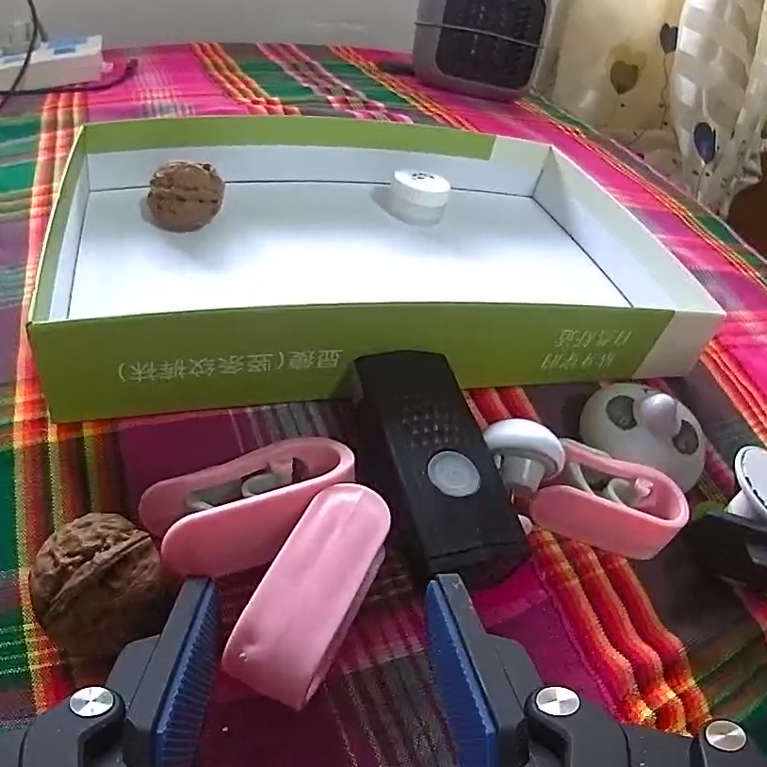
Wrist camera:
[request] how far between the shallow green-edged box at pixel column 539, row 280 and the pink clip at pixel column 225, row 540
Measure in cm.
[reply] Close to 18.7 cm.
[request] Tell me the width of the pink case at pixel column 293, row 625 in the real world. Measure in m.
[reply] 0.019 m wide.
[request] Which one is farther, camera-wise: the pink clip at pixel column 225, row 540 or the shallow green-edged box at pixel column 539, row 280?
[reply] Looks like the shallow green-edged box.
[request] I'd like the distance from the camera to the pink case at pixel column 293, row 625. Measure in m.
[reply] It's 0.106 m away.
